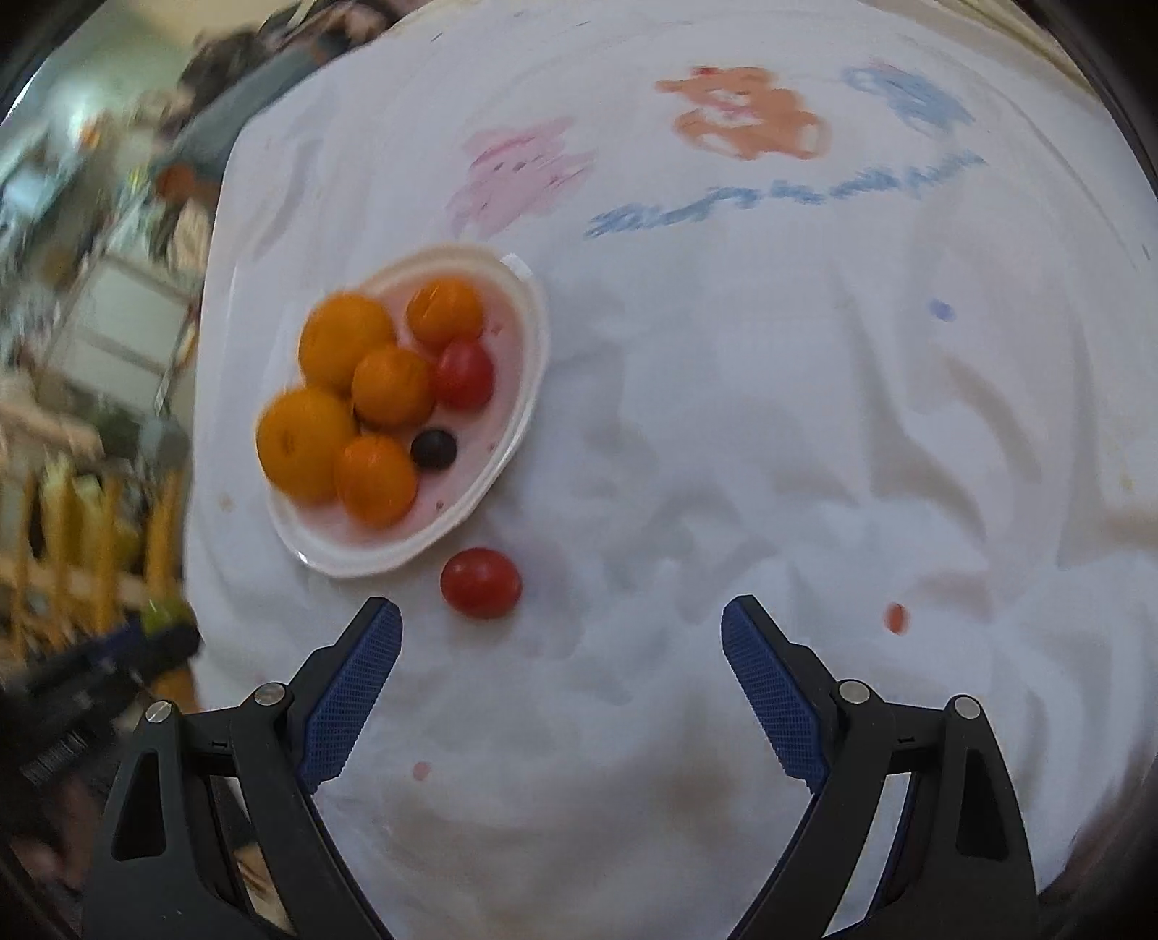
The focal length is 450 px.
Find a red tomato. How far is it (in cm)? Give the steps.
Pixel: (480, 582)
Opposite edges: (480, 547), (480, 618)
Span in pixels = 618 - 547 = 71 px
Physical span ≈ 2.8 cm
Depth = focal length · physical span / span in pixels = 450 · 2.8 / 71 = 17.7 cm
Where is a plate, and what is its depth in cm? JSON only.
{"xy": [327, 540], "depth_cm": 21.0}
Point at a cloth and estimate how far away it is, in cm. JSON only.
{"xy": [842, 262], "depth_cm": 15.8}
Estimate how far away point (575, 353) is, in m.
0.201
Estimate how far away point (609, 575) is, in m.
0.169
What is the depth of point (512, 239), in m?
0.236
